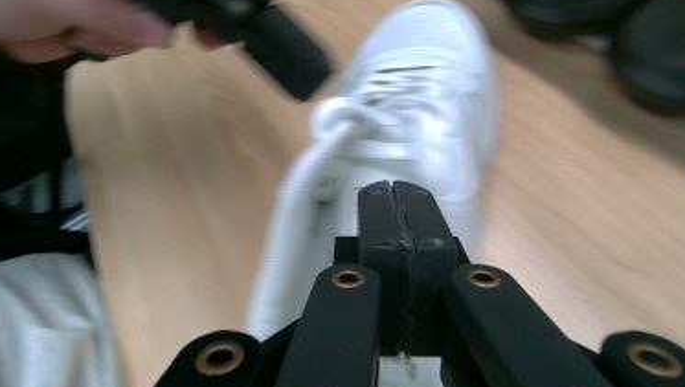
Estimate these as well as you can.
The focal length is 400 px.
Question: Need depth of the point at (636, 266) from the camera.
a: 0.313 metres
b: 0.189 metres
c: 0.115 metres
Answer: b

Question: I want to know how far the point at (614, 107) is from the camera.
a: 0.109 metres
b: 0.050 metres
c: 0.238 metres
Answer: c

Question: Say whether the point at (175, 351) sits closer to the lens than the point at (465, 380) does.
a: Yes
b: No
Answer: b

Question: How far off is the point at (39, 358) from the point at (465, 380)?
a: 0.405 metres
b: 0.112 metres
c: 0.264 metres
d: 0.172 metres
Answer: c

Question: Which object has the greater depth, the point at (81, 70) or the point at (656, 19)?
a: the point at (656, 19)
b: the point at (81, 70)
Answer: b

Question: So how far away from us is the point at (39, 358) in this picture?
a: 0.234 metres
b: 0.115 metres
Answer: a

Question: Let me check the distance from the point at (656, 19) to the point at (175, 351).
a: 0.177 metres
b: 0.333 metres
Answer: b

